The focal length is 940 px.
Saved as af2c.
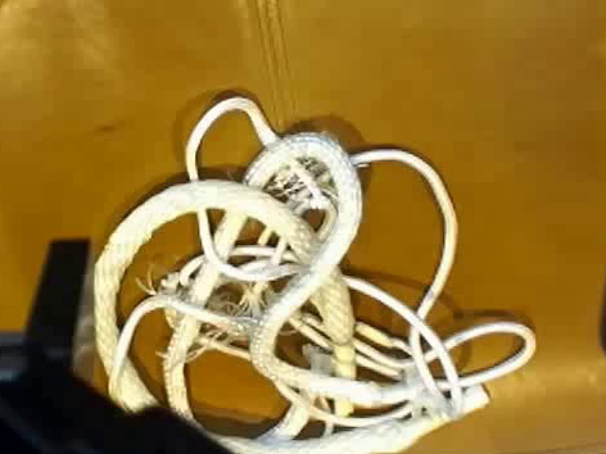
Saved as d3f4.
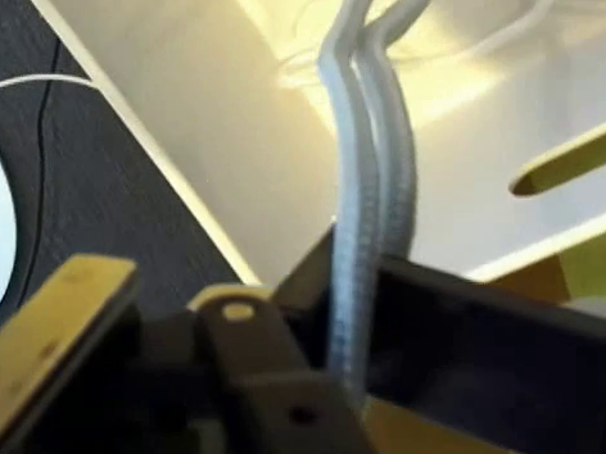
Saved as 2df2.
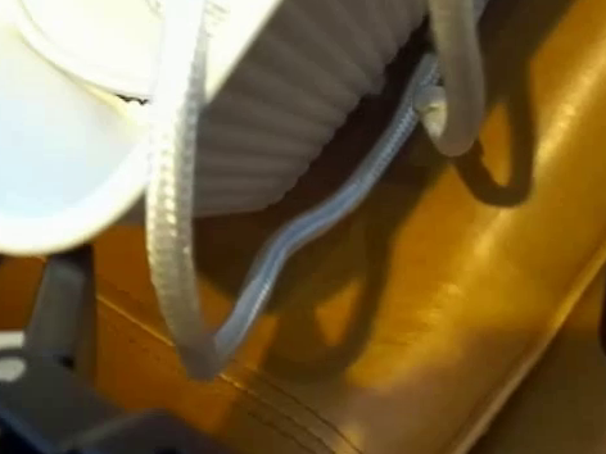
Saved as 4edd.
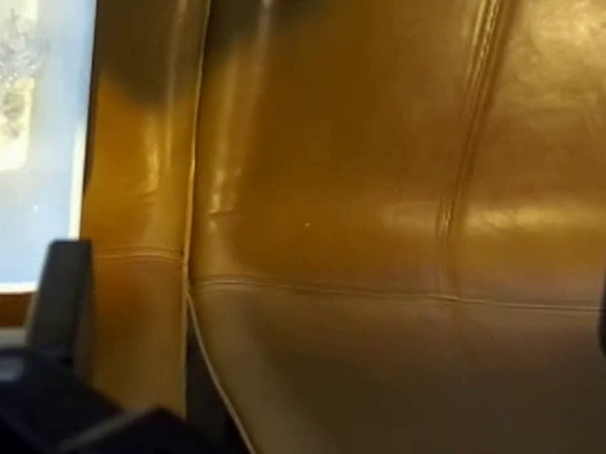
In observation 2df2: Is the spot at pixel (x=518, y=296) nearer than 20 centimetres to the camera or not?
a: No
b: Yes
a: No
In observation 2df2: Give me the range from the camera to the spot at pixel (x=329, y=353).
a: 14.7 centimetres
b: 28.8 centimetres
b: 28.8 centimetres
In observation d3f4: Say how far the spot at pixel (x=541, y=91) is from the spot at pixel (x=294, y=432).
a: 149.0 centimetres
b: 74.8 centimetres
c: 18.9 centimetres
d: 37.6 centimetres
d: 37.6 centimetres
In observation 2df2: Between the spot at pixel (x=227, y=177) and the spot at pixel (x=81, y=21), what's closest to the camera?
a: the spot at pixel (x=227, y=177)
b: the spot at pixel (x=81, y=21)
a: the spot at pixel (x=227, y=177)
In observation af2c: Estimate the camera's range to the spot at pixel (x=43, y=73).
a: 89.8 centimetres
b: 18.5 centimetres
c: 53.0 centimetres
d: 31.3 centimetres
c: 53.0 centimetres
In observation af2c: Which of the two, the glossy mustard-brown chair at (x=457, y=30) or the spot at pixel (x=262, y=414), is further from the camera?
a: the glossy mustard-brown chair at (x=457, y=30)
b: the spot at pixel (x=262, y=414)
b: the spot at pixel (x=262, y=414)
